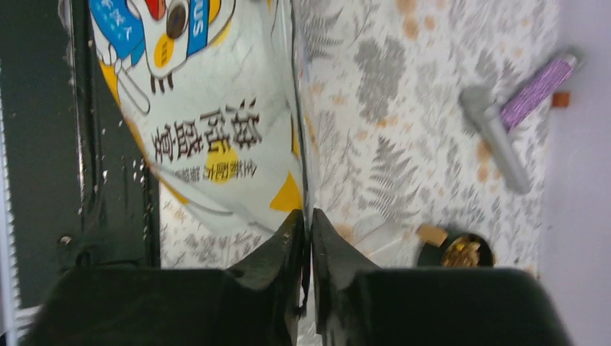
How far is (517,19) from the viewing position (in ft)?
1.817

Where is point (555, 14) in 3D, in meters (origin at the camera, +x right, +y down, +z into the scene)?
(0.473, -0.310, 0.591)

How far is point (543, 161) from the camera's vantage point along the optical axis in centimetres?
61.7

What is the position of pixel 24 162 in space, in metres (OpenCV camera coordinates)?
(-0.281, -0.014, 0.306)

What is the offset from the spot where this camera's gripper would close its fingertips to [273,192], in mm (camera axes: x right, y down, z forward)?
(-18, -10, 16)

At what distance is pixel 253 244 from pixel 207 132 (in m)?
0.253

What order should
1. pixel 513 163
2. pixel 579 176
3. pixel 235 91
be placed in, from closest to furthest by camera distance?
pixel 235 91, pixel 513 163, pixel 579 176

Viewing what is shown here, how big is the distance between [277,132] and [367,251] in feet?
1.182

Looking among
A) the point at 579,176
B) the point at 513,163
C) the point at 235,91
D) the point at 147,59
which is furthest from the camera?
the point at 579,176

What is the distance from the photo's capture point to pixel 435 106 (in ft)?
1.637

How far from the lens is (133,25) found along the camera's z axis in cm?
20.4

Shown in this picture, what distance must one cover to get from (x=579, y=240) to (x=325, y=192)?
533mm

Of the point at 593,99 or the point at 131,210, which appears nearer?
the point at 131,210

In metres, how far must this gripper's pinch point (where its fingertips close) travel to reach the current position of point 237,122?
0.062

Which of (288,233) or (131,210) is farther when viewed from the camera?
(131,210)

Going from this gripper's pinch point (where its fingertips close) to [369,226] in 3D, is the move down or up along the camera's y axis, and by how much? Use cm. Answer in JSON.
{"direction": "down", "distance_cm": 5.7}

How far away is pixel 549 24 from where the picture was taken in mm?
587

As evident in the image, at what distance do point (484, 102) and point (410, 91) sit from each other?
120mm

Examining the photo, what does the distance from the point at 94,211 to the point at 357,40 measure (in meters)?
0.391

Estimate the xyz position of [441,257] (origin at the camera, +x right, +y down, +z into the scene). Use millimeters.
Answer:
(198, 121, 463)

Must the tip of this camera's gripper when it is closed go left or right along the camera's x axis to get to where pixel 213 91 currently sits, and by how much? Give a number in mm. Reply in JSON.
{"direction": "left", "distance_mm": 51}

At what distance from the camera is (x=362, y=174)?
45.9 centimetres

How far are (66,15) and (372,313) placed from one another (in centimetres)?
41.0

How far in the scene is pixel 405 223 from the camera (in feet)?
1.630

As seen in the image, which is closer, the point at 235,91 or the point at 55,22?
the point at 235,91

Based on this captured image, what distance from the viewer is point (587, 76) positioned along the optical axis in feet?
1.887

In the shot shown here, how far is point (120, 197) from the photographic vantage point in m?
0.342
